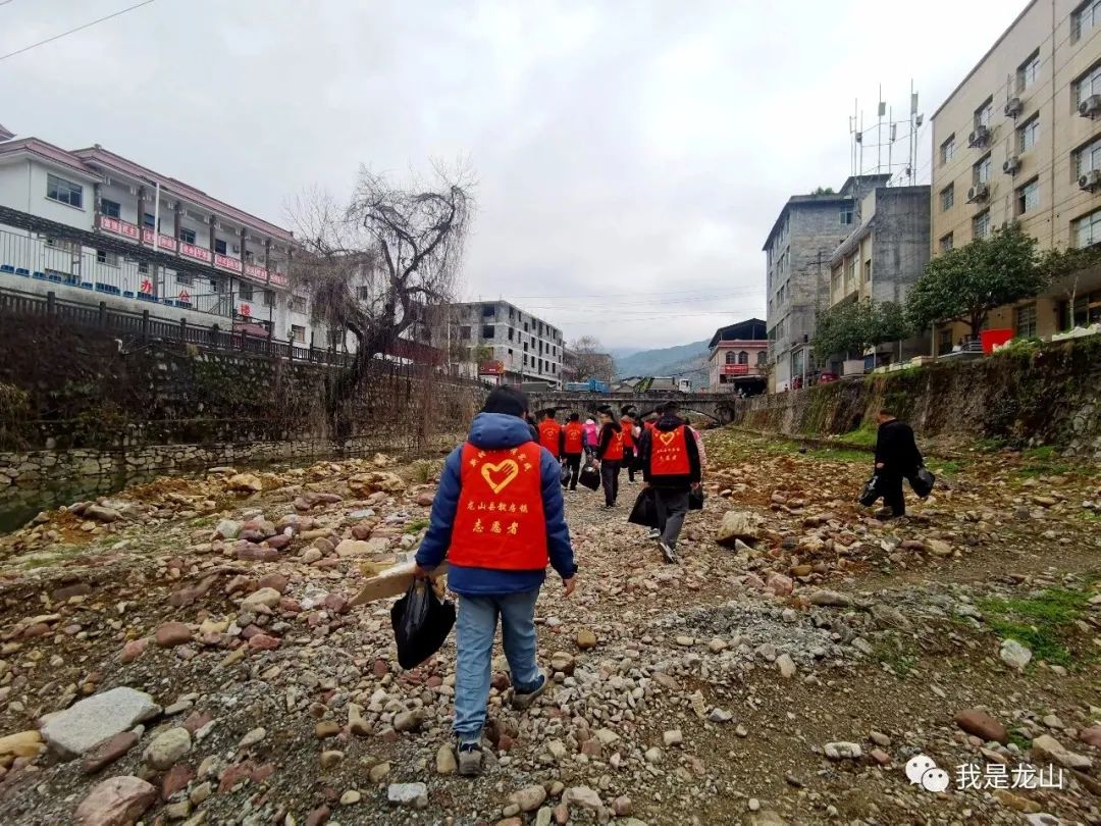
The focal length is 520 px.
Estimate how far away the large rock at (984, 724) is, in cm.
259.4
